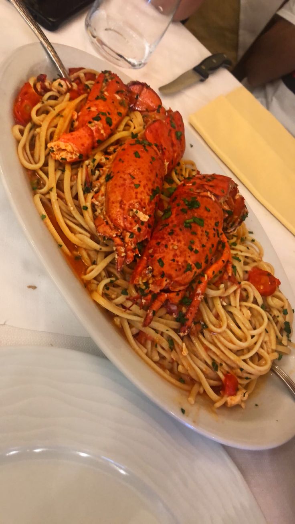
Is the breadth of the knife handle at column 212, row 64 smaller than 50 millimetres? Write 1 for yes and 0 for no. 1
Let me know the length of the cherry tomato half at column 25, row 104. Answer in millimeters. Roughly is fine. Around 38 millimetres long.
Compare the cherry tomato half at column 25, row 104 with the knife at column 197, row 73: which one is closer to the camera? That would be the cherry tomato half.
I'm about to grab the knife at column 197, row 73. How wide is it? Answer in millimeters. Roughly is fine. My estimate is 21 millimetres.
distance the knife handle at column 212, row 64 and the knife at column 197, row 73
Answer in millimeters. Roughly is fine. I get 32 millimetres.
Tell me how far into the scene the knife handle at column 212, row 64 sits, measured from the camera. Answer in millimeters. Roughly is fine. The knife handle at column 212, row 64 sits about 566 millimetres away.
